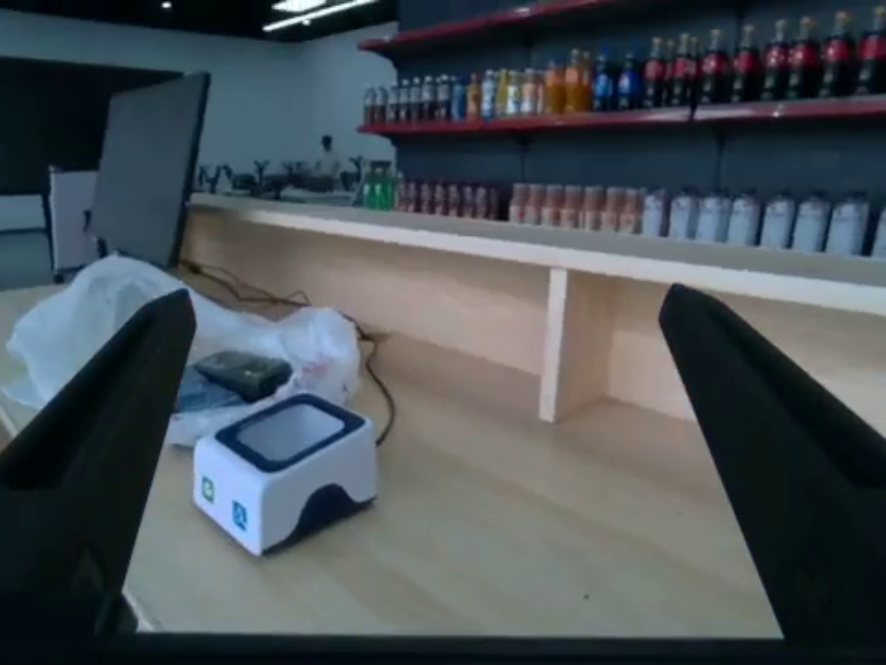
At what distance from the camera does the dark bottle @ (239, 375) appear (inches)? Roughly 25.9 in from the viewpoint.
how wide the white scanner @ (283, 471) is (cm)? My estimate is 14.1 cm.
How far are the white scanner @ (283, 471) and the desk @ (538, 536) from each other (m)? Around 0.188 m, point to point.
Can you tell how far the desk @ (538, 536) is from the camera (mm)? It's about 435 mm away.
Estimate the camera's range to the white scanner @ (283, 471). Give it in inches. It's roughly 16.1 in from the lens.
